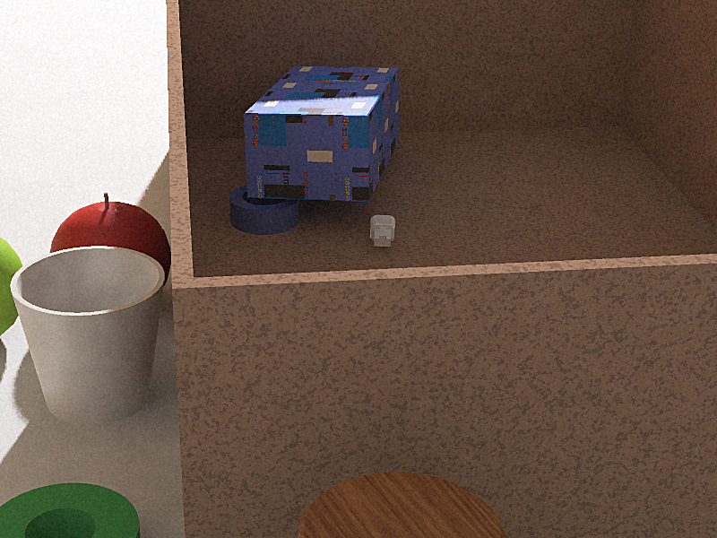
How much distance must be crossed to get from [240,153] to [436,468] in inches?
22.16

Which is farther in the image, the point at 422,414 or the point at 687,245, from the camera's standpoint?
the point at 687,245

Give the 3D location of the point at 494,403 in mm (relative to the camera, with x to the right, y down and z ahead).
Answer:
(55, 55, 512)

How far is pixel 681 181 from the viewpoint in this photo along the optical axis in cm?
98.3

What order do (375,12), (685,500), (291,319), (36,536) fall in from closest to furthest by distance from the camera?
(291,319), (685,500), (36,536), (375,12)

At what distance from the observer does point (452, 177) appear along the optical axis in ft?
3.29

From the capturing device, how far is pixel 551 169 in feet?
3.36

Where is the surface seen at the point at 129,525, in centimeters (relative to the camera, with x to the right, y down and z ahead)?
(-10.6, 11.9, 58.1)

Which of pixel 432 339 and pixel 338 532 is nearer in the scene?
pixel 338 532

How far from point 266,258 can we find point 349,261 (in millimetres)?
58

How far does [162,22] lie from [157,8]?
0.06 metres

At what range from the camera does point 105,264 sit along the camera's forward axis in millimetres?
715

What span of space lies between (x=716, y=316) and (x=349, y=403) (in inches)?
6.00

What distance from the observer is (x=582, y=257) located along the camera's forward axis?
2.883 ft

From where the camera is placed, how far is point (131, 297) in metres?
0.72

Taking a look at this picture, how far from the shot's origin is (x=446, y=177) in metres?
1.00

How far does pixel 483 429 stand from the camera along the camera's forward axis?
51.7 cm

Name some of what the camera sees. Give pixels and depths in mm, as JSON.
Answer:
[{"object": "box", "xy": [323, 134], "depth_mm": 876}]
